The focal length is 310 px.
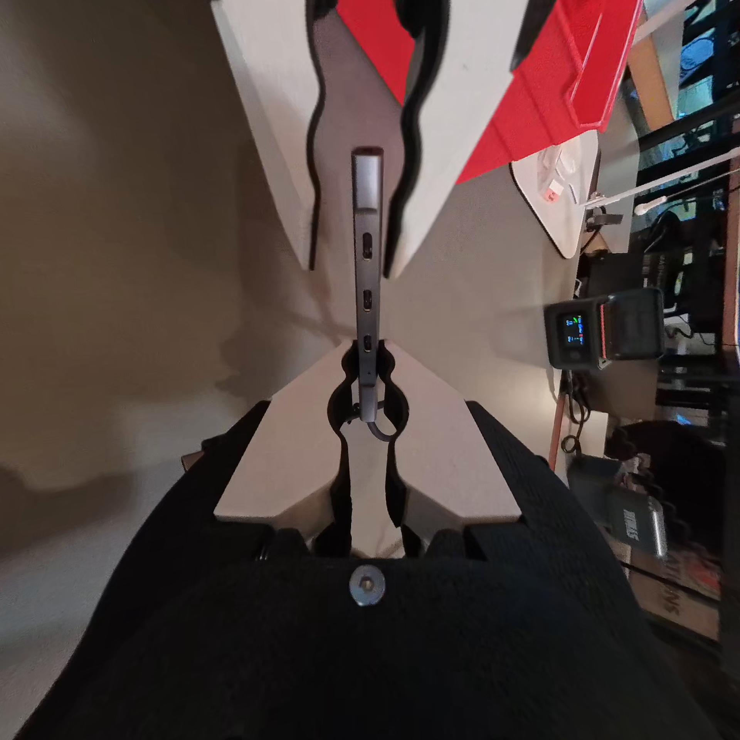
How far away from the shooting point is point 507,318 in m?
0.308

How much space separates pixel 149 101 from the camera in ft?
0.445

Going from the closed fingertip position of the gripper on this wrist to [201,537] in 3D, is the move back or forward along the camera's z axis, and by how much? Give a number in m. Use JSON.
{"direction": "back", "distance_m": 0.093}

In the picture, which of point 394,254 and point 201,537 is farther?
point 394,254

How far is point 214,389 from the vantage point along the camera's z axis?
151 millimetres

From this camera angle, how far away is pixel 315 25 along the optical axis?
18.2 cm

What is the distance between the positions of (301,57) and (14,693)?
0.741 ft

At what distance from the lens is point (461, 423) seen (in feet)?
0.286

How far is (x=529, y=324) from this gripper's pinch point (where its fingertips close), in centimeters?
25.2

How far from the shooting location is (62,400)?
12.0 centimetres

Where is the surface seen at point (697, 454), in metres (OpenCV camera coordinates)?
(1.413, 0.366, 1.342)

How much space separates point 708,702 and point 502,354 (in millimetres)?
3947

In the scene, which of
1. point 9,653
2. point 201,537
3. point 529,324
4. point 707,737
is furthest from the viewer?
point 529,324

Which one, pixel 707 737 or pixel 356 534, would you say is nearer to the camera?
pixel 707 737

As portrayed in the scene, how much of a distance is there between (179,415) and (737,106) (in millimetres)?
867

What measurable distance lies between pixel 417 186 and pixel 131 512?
0.170 meters

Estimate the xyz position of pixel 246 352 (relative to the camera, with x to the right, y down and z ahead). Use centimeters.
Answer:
(-6.4, -0.9, 16.0)

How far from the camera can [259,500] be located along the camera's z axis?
6.8 cm

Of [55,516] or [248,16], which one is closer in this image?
[248,16]

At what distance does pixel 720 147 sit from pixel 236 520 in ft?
7.454

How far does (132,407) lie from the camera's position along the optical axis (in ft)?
0.435

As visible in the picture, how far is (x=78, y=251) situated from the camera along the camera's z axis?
0.122 metres

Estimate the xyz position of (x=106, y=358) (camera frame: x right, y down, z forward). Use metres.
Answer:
(-0.108, -0.005, 0.127)

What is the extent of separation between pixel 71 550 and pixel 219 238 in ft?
0.475

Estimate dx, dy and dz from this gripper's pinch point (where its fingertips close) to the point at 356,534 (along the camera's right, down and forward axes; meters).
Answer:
(-0.009, 0.120, 0.048)

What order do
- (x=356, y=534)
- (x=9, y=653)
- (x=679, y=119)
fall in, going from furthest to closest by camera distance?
(x=679, y=119) > (x=356, y=534) > (x=9, y=653)

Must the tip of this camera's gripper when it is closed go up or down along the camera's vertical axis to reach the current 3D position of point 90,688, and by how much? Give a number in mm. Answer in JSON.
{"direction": "down", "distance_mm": 57}
